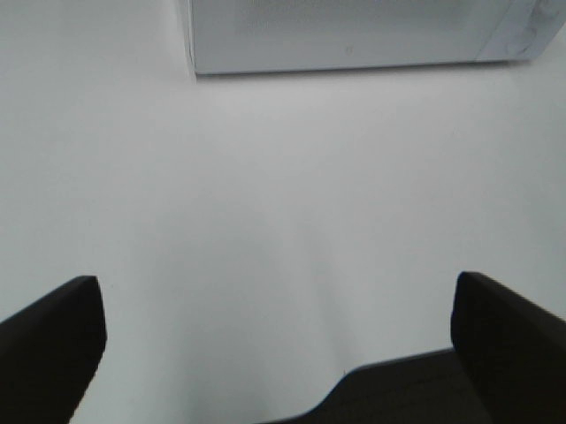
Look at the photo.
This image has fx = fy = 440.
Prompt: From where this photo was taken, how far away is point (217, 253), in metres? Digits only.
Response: 0.376

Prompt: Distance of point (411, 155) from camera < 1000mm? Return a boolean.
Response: True

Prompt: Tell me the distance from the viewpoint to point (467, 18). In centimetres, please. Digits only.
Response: 45.4

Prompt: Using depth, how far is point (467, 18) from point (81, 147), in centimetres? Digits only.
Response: 40.7

